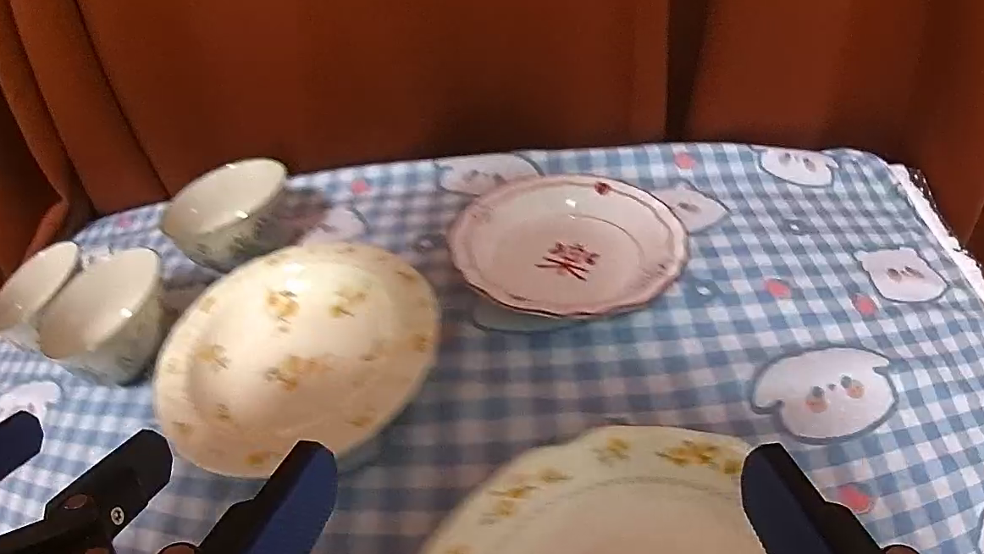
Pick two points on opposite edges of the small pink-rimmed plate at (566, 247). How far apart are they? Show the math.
Actual size ≈ 17.2 cm
Edge pixels: (449, 246), (687, 246)
Size in the image = 687 - 449 = 238 px
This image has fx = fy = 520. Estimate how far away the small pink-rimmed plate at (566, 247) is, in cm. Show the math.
Distance = focal length · actual size / size in the image = 520 · 17.2 / 238 = 37.6 cm
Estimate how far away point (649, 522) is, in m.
0.243
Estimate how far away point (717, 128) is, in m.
0.522
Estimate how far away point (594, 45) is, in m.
0.444
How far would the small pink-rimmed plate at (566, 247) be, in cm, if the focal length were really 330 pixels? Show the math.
Distance = focal length · actual size / size in the image = 330 · 17.2 / 238 = 23.8 cm
